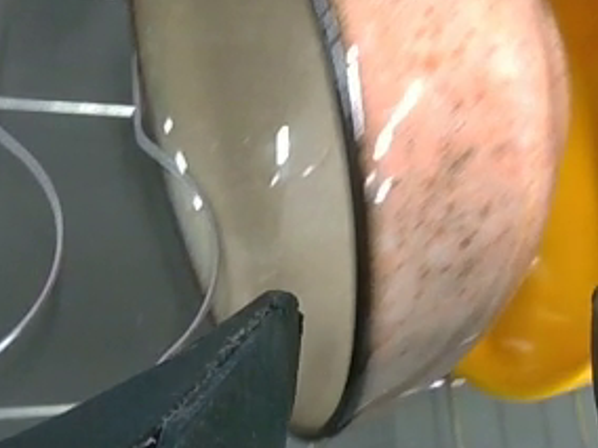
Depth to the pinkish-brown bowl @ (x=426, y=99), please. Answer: 12.4cm
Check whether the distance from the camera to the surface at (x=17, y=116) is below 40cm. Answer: yes
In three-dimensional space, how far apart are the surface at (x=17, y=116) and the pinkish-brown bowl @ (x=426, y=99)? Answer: 18.7cm
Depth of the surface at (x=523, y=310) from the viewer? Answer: 22.1cm
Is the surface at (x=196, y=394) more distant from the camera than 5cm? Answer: yes
